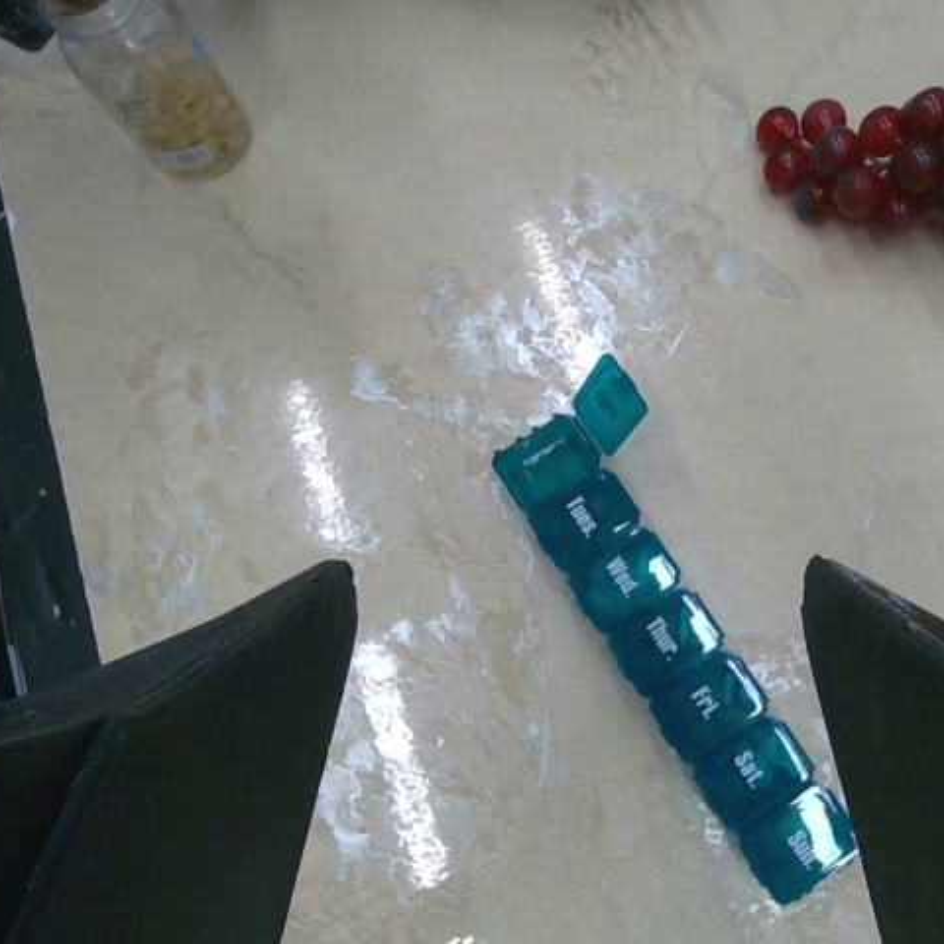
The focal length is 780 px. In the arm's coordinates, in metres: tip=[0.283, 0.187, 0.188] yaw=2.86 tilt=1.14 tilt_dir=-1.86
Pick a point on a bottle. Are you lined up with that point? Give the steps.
Bottle: at (130, 50)
Going straight down, the gripper lands at: (581, 637)
Error right in the image ~ -0.178 m
Error up in the image ~ 0.222 m
Image right, in the arm's axes = (cos(yaw), sin(yaw)) = (cos(2.86), sin(2.86)) = (-0.961, 0.278)
Image up, in the arm's axes = (-sin(yaw), cos(yaw)) = (-0.278, -0.961)
Move = error right * image right + error up * image up = -0.178 * (-0.961, 0.278) + 0.222 * (-0.278, -0.961) = (0.109, -0.263) m
New position = tip + move = (0.283, 0.187) + (0.109, -0.263) = (0.392, -0.076) m
Length of the move = sqrt(0.109**2 + (-0.263)**2) = 0.285 m
Lined up (within 0.02 m)? 0.285 >= 0.02, so no
